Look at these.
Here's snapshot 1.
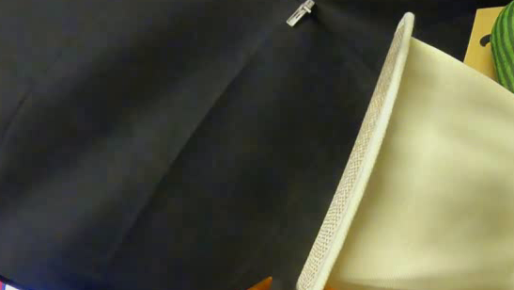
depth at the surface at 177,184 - 0.718 m.
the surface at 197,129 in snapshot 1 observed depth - 0.730 m.
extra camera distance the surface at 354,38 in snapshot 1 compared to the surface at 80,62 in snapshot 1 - 0.228 m.
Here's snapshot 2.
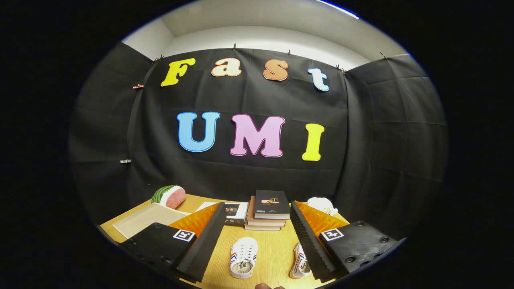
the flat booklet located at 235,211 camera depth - 0.557 m.
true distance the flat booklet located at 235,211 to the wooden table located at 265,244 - 0.236 m.
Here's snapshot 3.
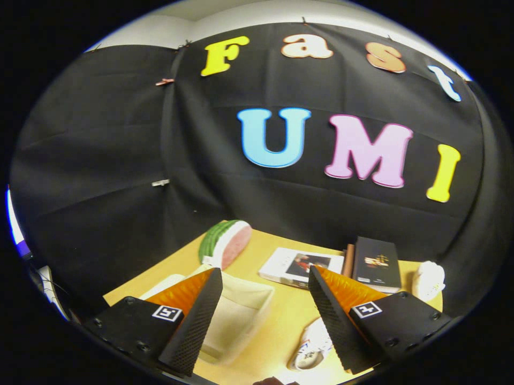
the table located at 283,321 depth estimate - 0.367 m.
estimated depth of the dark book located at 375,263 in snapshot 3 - 0.425 m.
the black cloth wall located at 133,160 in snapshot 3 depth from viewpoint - 0.821 m.
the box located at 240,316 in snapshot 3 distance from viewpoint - 0.367 m.
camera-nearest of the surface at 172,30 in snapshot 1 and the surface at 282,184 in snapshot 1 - The surface at 172,30 in snapshot 1.
